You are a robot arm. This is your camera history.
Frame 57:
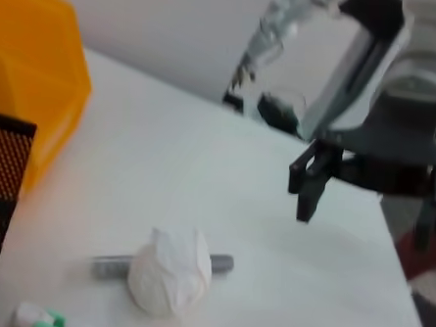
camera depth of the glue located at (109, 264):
0.386 m
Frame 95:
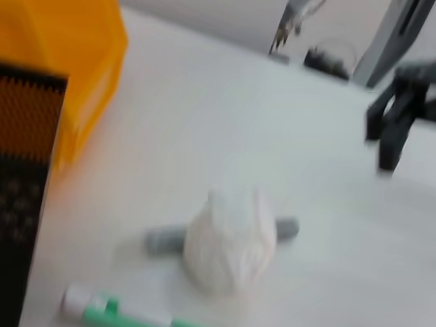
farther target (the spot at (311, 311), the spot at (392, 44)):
the spot at (392, 44)
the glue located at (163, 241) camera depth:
0.351 m
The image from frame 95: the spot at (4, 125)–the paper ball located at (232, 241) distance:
0.127 m
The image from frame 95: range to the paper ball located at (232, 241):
0.315 m
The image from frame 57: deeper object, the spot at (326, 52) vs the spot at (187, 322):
the spot at (326, 52)
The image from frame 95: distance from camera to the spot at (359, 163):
0.533 m
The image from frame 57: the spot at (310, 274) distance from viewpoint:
0.494 m
